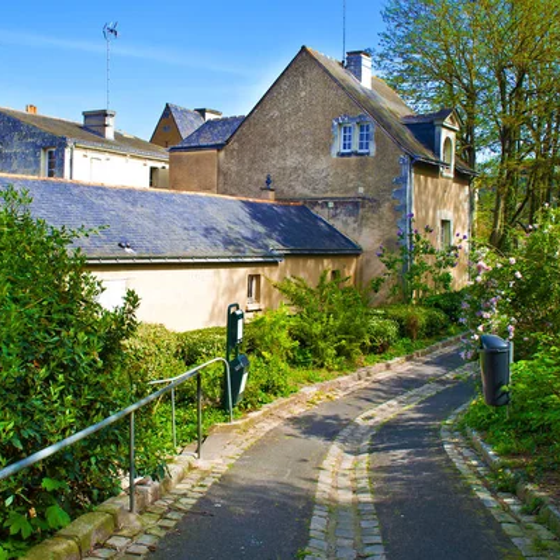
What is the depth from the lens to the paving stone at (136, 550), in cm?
520.3
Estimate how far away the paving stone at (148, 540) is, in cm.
544.7
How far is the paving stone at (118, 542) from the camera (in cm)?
524.4
